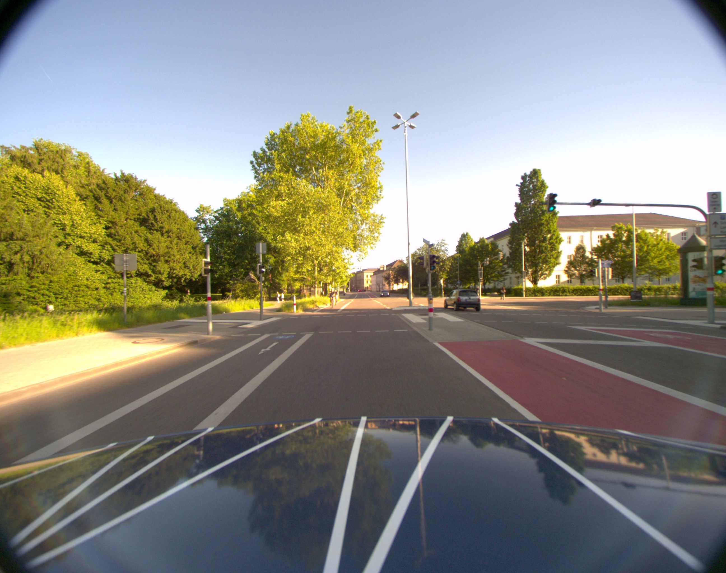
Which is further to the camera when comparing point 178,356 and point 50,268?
point 50,268

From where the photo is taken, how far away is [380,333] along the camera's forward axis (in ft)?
30.5

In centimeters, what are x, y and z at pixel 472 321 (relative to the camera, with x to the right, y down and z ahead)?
(490, 146, 1160)

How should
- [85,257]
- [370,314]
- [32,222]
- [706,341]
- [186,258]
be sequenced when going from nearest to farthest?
[706,341], [370,314], [32,222], [85,257], [186,258]

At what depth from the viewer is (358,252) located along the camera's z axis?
1705 inches

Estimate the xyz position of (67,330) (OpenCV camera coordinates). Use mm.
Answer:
(-10886, 1502, 9336)

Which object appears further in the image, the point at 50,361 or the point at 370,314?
the point at 370,314

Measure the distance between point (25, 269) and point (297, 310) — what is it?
20.3 m

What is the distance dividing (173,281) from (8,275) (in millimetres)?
12411

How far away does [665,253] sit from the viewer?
38203 millimetres

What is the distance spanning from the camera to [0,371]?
18.7ft

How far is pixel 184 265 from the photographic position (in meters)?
30.6

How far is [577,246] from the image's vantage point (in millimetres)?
43347

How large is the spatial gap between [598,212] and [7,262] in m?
88.2

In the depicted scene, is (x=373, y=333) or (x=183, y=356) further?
(x=373, y=333)

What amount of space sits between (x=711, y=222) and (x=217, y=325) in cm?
2310

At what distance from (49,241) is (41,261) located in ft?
5.23

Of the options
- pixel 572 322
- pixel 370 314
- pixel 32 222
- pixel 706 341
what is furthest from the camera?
pixel 32 222

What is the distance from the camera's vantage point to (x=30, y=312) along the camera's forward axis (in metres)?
14.6

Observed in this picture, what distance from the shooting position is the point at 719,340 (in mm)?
7894

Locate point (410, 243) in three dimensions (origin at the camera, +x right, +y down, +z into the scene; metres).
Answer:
(3.38, -3.37, 18.74)

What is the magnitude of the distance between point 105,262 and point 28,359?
26312 mm

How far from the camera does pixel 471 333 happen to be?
8677mm
